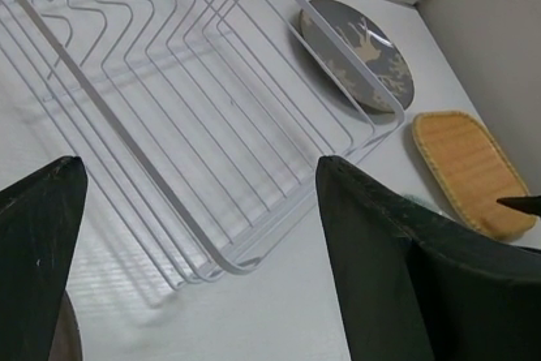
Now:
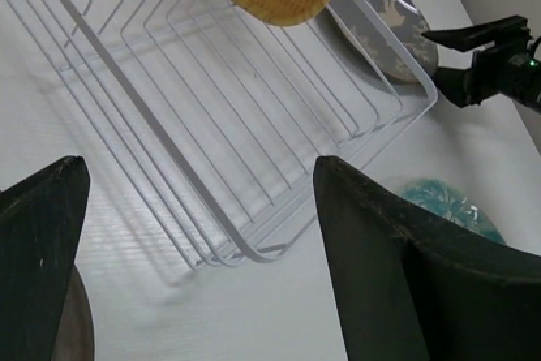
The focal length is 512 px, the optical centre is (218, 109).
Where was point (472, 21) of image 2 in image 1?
[440, 47]
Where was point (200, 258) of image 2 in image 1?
[181, 279]
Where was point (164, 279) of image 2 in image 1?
[147, 300]
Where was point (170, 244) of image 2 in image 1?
[153, 265]
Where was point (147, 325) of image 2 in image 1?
[132, 344]
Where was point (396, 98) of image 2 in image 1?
[371, 125]
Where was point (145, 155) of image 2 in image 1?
[127, 181]
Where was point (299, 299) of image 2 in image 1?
[280, 316]
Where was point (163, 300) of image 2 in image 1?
[147, 320]
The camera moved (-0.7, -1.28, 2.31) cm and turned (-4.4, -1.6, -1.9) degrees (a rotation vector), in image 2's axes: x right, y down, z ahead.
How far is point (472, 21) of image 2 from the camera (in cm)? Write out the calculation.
In image 1: (440, 47)
Lens distortion: small
Without the rotation = (440, 47) rotated by (4.4, 1.6, 1.9) degrees = (463, 13)
Parallax in x = 463 - 472 = -9 px, too small to triangulate
Estimated depth ≈ 96.7 cm
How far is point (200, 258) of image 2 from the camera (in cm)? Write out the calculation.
In image 1: (181, 279)
Lens distortion: small
Without the rotation = (181, 279) rotated by (4.4, 1.6, 1.9) degrees = (191, 235)
Parallax in y = 235 - 258 = -23 px
Pixels from centre = 235 - 109 = 126 px
Depth = (focal length × move down - pixels from centre × move ahead) / parallax = (512 × (-1.28) - 126 × 2.31) / (-23) = (-655.36 - 291.06) / (-23) = -946.42 / (-23) = 41.1 cm
